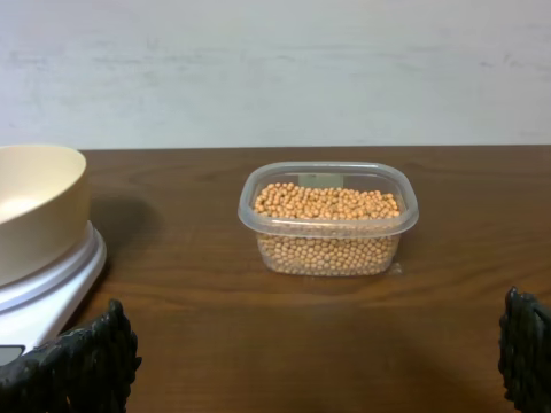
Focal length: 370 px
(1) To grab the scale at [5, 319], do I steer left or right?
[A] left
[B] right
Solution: [A]
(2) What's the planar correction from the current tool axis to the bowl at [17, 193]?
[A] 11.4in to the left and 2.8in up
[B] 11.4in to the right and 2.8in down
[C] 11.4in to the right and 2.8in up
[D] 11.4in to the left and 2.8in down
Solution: [D]
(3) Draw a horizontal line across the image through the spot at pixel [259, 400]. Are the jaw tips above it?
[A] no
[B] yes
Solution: [B]
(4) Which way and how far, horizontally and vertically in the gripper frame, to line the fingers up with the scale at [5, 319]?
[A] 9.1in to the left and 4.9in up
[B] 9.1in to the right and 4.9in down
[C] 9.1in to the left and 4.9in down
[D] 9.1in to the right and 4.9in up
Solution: [C]
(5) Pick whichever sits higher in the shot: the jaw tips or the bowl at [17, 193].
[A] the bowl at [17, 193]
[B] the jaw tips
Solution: [A]
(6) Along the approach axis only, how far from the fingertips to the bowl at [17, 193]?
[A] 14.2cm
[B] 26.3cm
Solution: [B]
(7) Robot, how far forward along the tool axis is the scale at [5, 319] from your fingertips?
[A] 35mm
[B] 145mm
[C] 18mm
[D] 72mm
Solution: [B]
